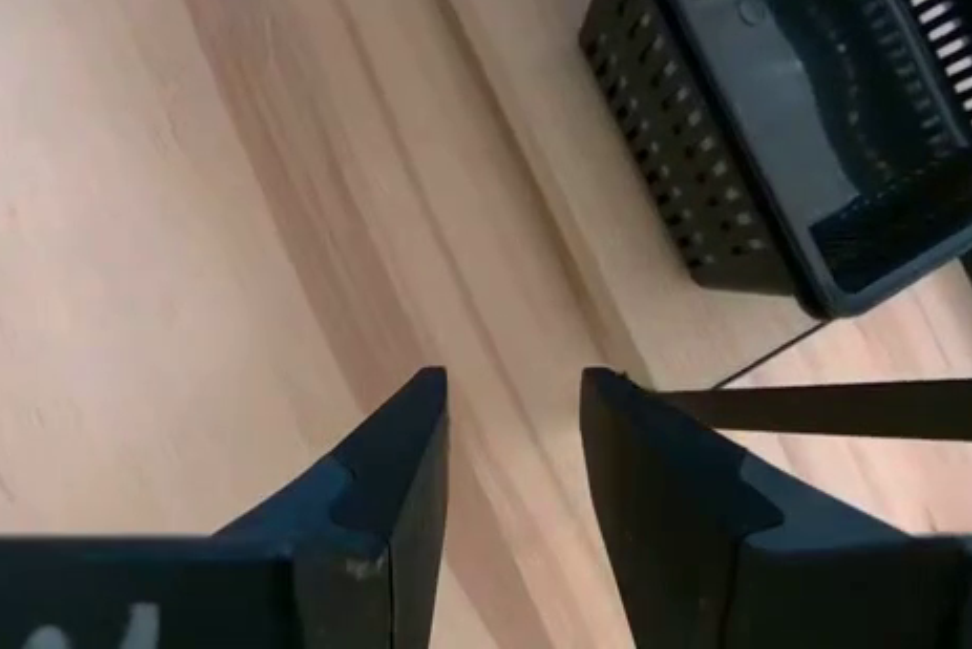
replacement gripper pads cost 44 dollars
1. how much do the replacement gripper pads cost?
44 dollars
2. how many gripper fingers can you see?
two fingers
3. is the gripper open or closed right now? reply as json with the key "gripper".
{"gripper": "open"}
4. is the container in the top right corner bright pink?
no, the container in the top right corner is black.
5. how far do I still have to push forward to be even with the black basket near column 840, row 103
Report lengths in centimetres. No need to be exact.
14 centimetres
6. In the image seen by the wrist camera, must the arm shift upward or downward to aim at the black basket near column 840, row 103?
Up
